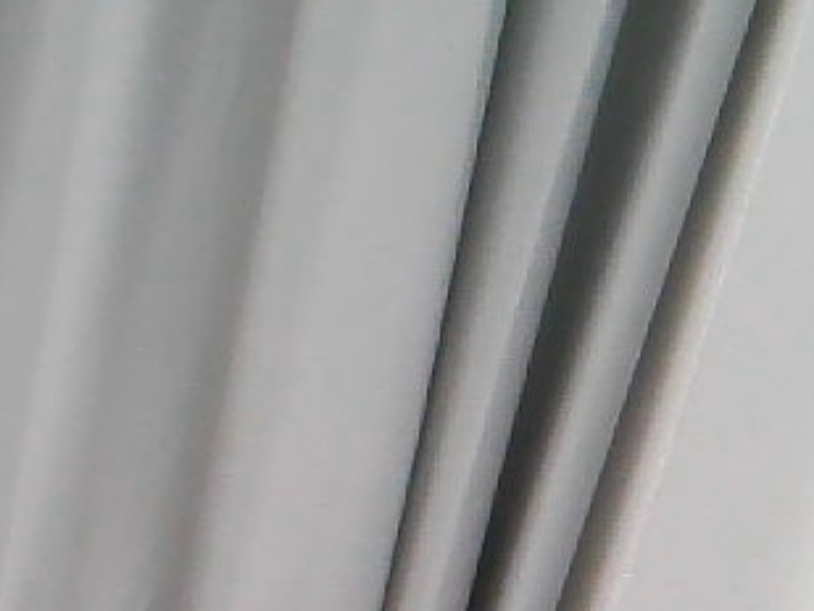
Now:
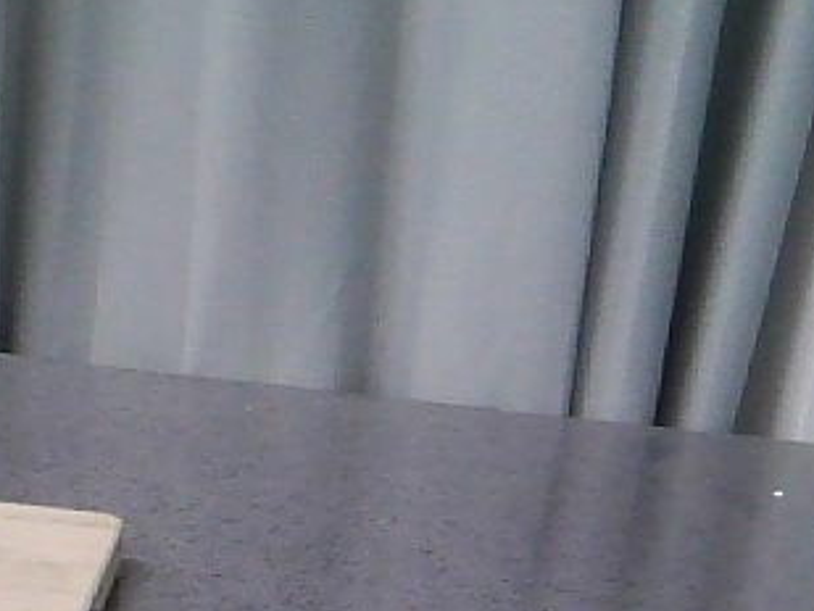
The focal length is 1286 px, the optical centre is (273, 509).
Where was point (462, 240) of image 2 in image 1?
[266, 577]
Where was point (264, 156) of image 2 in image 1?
[85, 483]
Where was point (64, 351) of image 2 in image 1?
out of view
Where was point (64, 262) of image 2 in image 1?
out of view
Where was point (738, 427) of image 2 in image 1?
out of view
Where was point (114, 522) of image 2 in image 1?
out of view
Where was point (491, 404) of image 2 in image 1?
out of view
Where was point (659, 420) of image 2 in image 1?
out of view
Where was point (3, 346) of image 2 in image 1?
out of view
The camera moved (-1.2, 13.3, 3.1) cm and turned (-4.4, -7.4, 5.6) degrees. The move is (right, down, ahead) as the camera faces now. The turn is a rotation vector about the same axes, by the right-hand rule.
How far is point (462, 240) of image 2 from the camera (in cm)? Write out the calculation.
Same point in image 1: (266, 577)
Lens distortion: small
Without the rotation = (266, 577) rotated by (4.4, 7.4, -5.6) degrees = (435, 471)
Shift in y = 471 - 240 = 231 px
Pixels from centre = 471 - 509 = -38 px
Depth = (focal length · move down - pixels from centre · move ahead) / shift = (1286 · 13.3 - (-38) · 3.1) / 231 = (17103.8 - (-117.8)) / 231 = 17221.6 / 231 = 74.6 cm
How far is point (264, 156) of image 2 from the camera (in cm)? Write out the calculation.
Same point in image 1: (85, 483)
Lens distortion: small
Without the rotation = (85, 483) rotated by (4.4, 7.4, -5.6) degrees = (245, 395)
Shift in y = 395 - 156 = 239 px
Pixels from centre = 395 - 509 = -114 px
Depth = (focal length · move down - pixels from centre · move ahead) / shift = (1286 · 13.3 - (-114) · 3.1) / 239 = (17103.8 - (-353.4)) / 239 = 17457.2 / 239 = 73.0 cm
